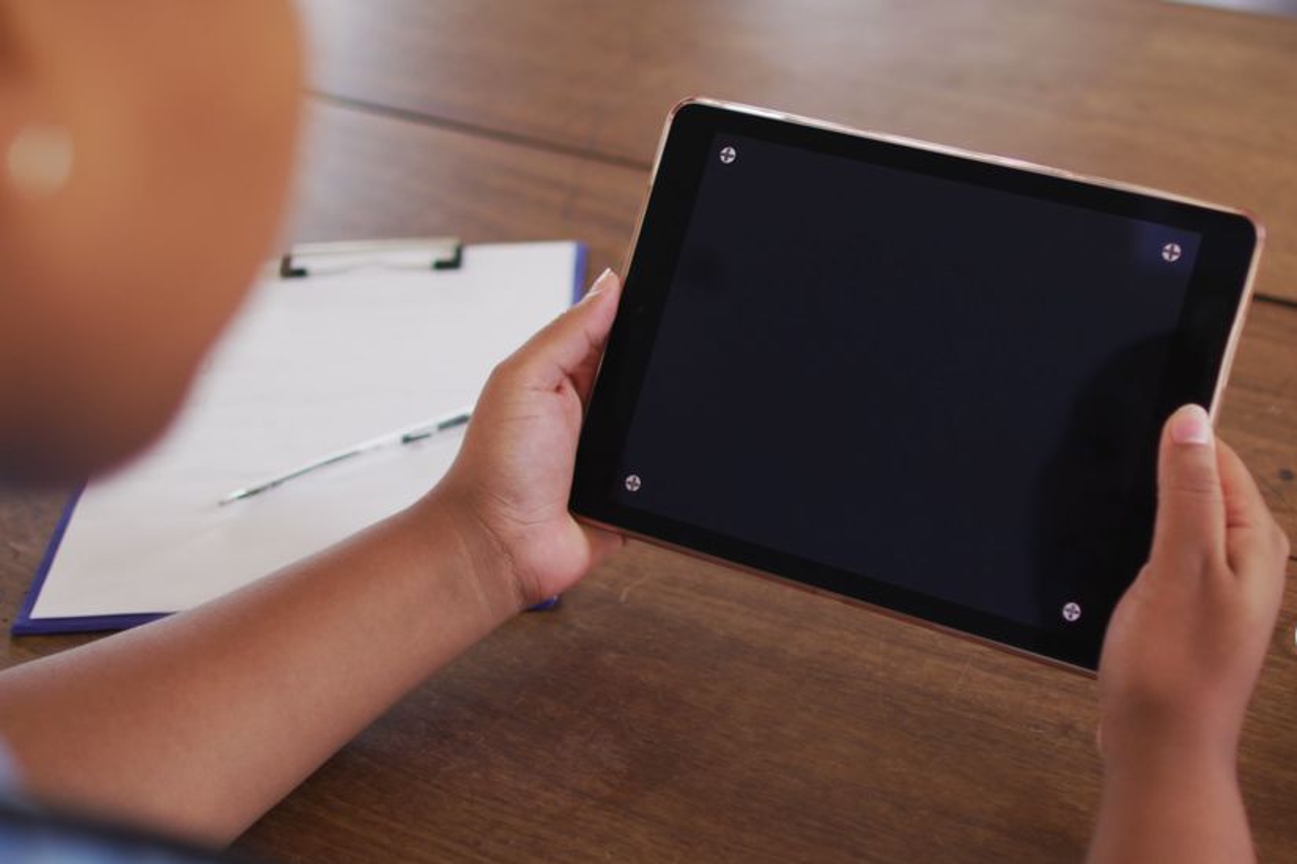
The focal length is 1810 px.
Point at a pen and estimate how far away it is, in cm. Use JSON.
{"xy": [358, 449], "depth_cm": 86.3}
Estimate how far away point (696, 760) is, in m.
0.737
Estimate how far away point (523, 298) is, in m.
0.948
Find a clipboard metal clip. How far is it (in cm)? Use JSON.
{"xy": [370, 255], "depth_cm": 97.3}
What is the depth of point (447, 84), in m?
1.118
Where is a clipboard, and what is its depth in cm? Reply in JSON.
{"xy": [293, 411], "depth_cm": 89.1}
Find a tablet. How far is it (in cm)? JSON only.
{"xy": [909, 370], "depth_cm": 75.8}
